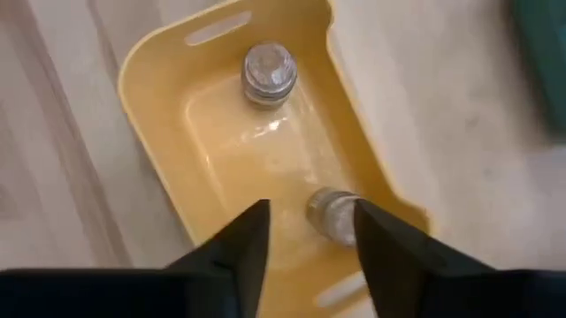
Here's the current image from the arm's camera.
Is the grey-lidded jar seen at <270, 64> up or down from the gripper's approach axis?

up

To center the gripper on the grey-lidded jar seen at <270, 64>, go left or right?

left

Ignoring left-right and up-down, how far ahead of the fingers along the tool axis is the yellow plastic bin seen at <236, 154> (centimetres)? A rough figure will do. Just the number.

13

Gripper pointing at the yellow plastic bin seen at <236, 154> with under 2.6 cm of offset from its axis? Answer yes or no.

No

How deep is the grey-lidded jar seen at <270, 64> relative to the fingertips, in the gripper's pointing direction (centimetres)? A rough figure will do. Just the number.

10

